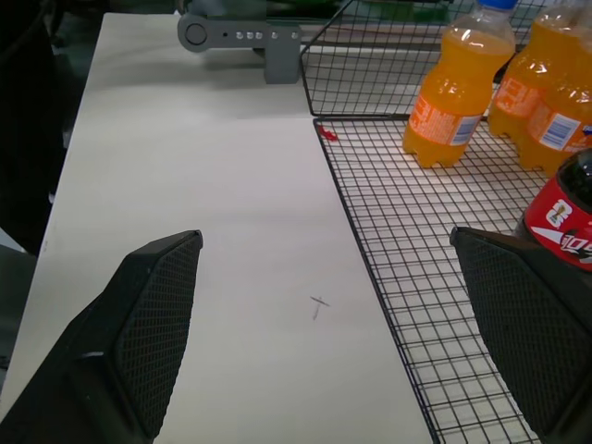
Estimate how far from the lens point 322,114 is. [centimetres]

The camera is 41.2 cm from point 322,114.

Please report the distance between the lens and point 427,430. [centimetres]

About 19.9 cm from the camera.

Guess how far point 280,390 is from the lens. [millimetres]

The depth is 206 mm.

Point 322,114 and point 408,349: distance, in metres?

It's about 0.274 m.

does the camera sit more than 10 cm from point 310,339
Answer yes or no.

yes

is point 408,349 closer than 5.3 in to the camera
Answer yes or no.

no

